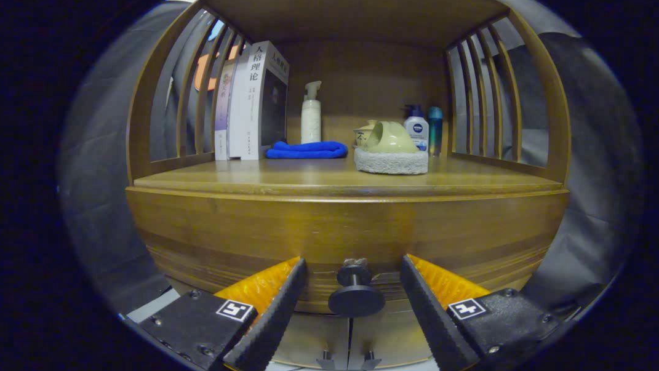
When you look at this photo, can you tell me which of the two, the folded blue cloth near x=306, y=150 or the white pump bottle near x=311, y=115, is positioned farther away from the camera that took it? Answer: white pump bottle
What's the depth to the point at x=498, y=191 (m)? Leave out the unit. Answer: 0.129
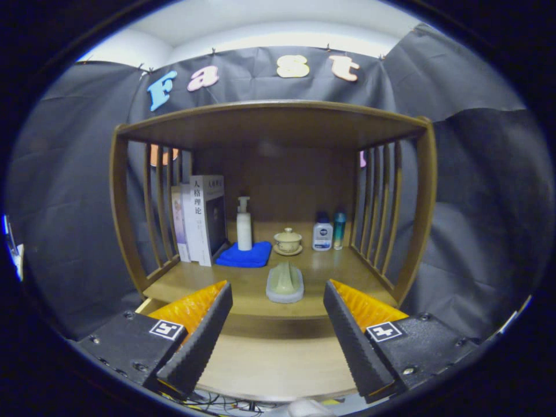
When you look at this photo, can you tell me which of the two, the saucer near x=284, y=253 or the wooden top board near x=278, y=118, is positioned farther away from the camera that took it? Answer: saucer
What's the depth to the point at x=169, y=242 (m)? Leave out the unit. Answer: 0.438
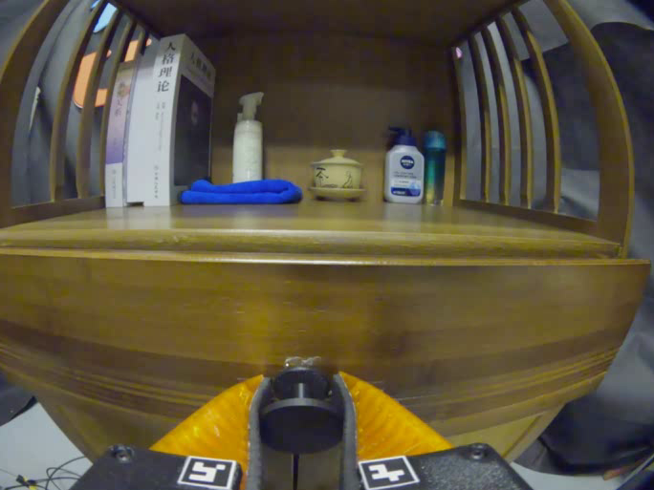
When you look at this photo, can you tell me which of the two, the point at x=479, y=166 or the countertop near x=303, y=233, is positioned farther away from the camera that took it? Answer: point at x=479, y=166
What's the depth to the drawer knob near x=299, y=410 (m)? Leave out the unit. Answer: 0.102
